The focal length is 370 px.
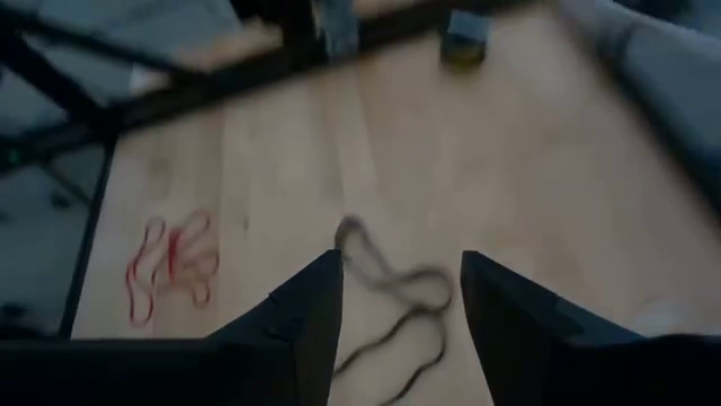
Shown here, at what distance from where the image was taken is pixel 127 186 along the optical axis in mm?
558

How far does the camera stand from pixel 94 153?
0.622 meters

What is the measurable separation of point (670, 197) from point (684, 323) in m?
0.124

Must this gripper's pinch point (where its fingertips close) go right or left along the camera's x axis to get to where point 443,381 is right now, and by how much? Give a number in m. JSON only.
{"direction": "right", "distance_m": 0.062}

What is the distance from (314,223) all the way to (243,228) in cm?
9.7

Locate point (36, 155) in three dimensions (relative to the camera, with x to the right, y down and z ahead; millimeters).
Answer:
(-583, -88, 644)

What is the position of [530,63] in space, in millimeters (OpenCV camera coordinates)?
(221, -187, 485)

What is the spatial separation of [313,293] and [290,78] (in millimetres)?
565

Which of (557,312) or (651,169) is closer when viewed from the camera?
(557,312)

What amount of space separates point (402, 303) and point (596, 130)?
297mm

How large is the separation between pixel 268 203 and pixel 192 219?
0.113m

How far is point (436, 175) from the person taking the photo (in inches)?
17.26

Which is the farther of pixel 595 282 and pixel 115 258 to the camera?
pixel 115 258

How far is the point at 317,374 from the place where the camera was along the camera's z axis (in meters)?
0.076

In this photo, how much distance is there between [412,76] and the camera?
1.720 feet

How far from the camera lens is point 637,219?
36.1cm

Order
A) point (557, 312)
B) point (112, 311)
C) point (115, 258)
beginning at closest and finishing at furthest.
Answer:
point (557, 312), point (112, 311), point (115, 258)

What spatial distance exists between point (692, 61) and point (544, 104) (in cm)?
16.8

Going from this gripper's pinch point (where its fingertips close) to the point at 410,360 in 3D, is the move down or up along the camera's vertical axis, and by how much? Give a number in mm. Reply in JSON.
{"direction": "down", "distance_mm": 131}

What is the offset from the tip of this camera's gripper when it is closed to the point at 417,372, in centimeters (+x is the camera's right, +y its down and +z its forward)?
(4.0, 14.0, 23.3)

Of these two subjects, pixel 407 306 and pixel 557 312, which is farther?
pixel 407 306

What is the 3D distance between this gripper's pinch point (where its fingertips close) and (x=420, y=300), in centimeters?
28.0

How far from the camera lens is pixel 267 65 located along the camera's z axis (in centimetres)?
59.1

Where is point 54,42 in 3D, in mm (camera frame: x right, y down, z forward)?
(-407, -212, 475)

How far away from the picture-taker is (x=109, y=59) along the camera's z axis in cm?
50.4

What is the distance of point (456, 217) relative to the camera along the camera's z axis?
407 millimetres

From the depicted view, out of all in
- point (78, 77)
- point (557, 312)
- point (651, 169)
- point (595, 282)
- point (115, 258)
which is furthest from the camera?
point (78, 77)
